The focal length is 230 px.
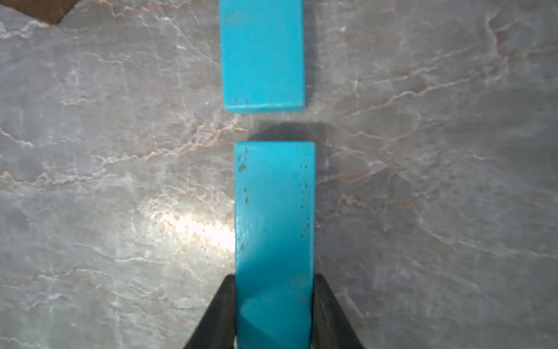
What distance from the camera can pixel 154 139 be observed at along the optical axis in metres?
0.100

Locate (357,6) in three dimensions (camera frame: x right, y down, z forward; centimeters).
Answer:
(3.0, -6.0, 8.5)

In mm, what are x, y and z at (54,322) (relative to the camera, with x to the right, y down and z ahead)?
(-120, 73, 119)

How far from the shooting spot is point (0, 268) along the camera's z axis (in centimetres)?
11.9

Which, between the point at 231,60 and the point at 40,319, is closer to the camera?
the point at 231,60

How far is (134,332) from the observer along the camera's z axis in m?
0.114

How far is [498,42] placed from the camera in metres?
0.082

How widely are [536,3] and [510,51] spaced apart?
1.6 centimetres

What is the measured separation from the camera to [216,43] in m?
0.092

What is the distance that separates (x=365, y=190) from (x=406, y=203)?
1.6 centimetres

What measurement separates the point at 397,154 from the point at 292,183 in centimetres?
4.5

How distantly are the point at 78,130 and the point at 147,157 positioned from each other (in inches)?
1.48

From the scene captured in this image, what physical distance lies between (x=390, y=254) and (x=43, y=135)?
0.553 feet

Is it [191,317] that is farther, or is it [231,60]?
[191,317]

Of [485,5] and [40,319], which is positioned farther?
[40,319]

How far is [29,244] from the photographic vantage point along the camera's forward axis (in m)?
0.115

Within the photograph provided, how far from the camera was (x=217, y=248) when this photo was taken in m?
0.104

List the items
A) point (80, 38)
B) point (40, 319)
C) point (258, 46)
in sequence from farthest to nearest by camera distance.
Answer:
1. point (40, 319)
2. point (80, 38)
3. point (258, 46)

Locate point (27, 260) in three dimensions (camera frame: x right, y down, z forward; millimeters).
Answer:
(-133, 42, 116)

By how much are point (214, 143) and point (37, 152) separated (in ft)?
0.306

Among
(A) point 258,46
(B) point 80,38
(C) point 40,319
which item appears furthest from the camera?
(C) point 40,319

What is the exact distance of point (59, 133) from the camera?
4.14 inches

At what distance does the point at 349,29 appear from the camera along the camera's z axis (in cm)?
8.7
